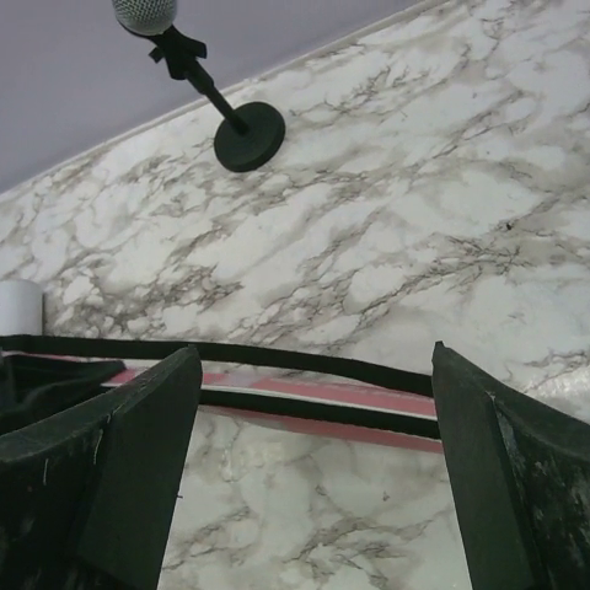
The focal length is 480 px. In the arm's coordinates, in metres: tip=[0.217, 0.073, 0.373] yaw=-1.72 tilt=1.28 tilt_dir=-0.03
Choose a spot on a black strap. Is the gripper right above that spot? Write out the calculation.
Black strap: at (379, 375)
Where the gripper would land: (467, 448)
Gap right in the picture ≈ -0.081 m
Gap up in the picture ≈ 0.076 m
Picture right, in the arm's axes = (cos(yaw), sin(yaw)) = (cos(-1.72), sin(-1.72)) = (-0.149, -0.989)
Picture up, in the arm's axes = (-sin(yaw), cos(yaw)) = (0.989, -0.149)
Move = gap right · picture right + gap up · picture up = -0.081 · (-0.149, -0.989) + 0.076 · (0.989, -0.149) = (0.087, 0.069) m
Target = tip + move = (0.217, 0.073) + (0.087, 0.069) = (0.304, 0.142) m
Length of the move = √(0.087² + 0.069²) = 0.111 m
Lined up (within 0.02 m)? 0.111 ≥ 0.02, so no
